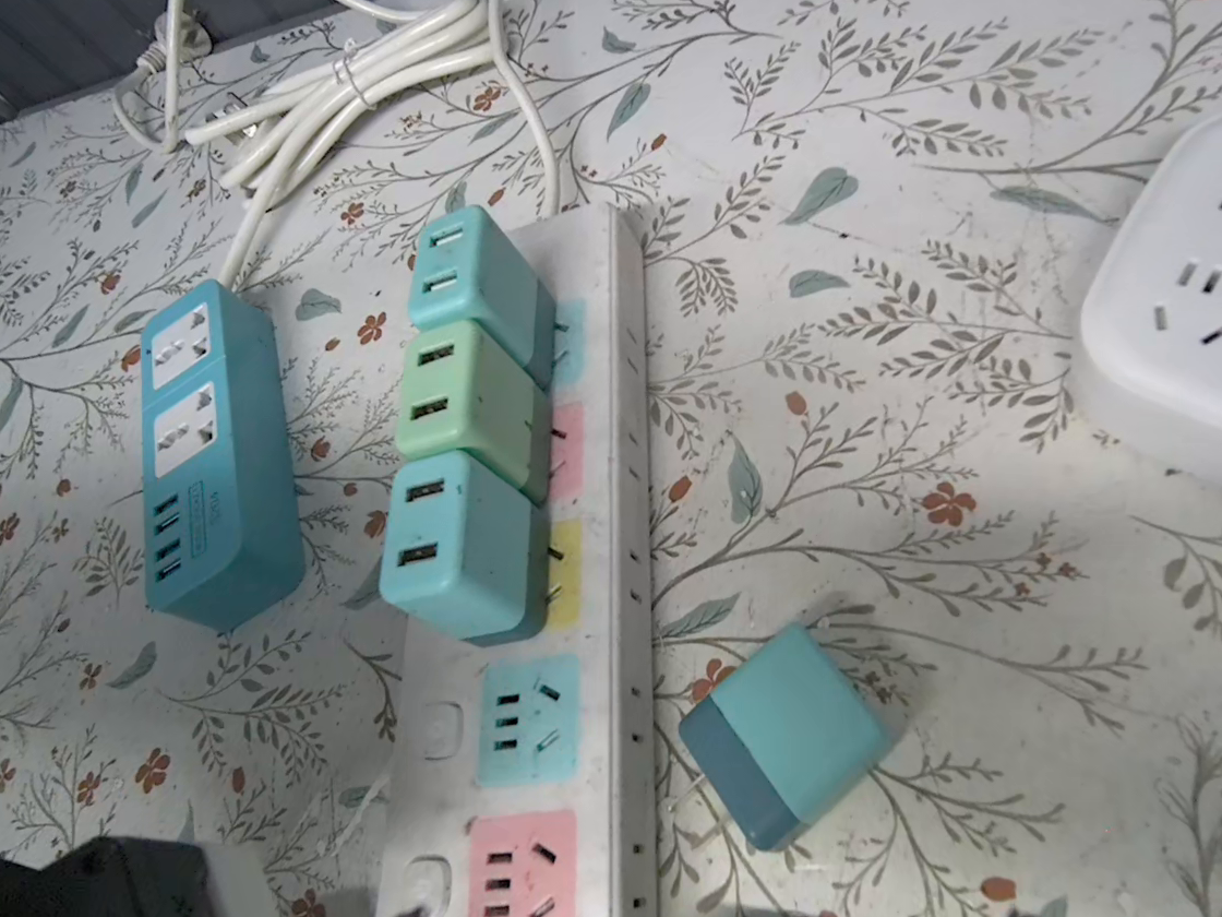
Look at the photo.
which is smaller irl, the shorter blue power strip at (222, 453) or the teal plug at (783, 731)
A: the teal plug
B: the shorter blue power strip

A

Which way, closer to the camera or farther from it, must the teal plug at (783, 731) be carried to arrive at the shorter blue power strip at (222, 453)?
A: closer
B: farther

B

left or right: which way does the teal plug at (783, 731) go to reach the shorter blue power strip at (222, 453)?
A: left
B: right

A

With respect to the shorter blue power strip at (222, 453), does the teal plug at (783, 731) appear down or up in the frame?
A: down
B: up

A

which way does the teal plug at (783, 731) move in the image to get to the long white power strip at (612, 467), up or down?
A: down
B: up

B

